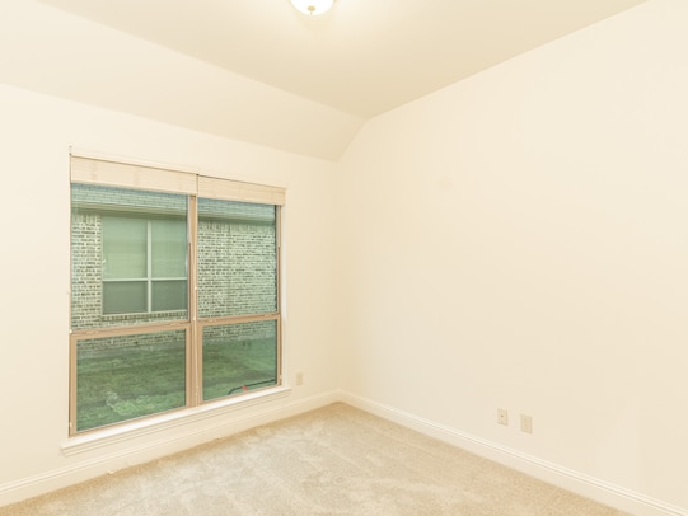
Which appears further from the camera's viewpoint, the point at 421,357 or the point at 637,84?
the point at 421,357

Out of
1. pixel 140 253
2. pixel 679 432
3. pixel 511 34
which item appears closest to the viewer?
pixel 679 432

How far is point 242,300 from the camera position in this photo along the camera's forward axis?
11.4 ft

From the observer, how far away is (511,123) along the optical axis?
2.63 meters

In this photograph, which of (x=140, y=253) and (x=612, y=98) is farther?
(x=140, y=253)

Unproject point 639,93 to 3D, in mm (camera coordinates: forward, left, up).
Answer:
(2106, -1628, 908)

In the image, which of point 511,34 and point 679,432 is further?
point 511,34

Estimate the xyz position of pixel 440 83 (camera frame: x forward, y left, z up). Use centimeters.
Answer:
(295, -75, 136)

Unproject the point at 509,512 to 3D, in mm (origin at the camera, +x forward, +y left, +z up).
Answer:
(2117, -928, -1433)

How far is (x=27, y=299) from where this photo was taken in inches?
91.4

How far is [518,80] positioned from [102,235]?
3127 millimetres

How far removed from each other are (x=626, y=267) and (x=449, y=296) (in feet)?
3.84

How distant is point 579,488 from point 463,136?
2.46 meters

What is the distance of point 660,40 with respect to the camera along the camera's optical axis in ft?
6.67

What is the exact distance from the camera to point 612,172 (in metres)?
2.20

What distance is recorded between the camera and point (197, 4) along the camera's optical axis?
2.02 metres

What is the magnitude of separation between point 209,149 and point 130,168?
63 centimetres

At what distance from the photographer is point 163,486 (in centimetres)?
238

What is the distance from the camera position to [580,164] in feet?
7.61

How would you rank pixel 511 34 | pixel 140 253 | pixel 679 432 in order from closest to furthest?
pixel 679 432 < pixel 511 34 < pixel 140 253

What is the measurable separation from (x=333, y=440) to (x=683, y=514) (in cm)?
213

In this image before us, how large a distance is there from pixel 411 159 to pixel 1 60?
2798 millimetres

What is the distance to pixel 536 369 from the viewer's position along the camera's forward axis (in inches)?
98.8
